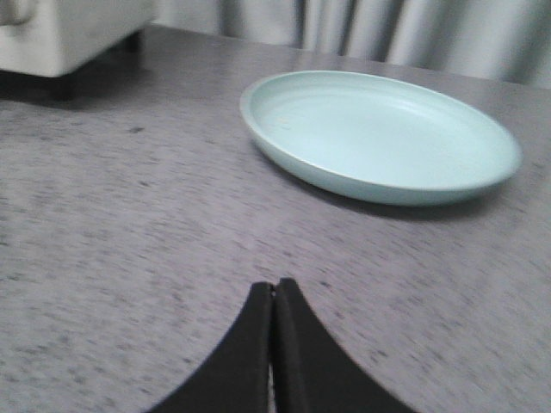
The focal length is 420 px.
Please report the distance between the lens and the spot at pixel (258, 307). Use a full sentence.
Seen from the camera, the spot at pixel (258, 307) lies at a depth of 9.6 cm.
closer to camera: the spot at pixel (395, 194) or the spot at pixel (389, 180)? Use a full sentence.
Comparing how far the spot at pixel (395, 194) and the spot at pixel (389, 180) are from the camera, the nearer is the spot at pixel (395, 194).
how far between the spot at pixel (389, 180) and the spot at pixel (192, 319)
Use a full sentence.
A string stretched from the spot at pixel (389, 180) to the spot at pixel (192, 319) would measure 17.0 cm.
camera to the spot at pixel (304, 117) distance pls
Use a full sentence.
In camera coordinates, the spot at pixel (304, 117) has a depth of 36.4 cm.
